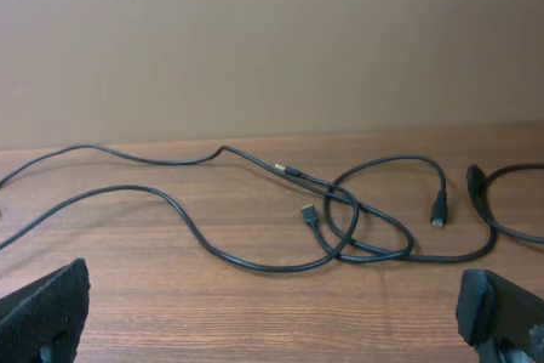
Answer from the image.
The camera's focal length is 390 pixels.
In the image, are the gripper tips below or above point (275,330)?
above
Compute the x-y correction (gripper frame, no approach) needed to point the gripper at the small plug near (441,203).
16.9 centimetres to the right and 15.8 centimetres down
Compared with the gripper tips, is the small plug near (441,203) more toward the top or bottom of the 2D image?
top
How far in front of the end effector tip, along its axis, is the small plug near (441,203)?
~28.0 centimetres
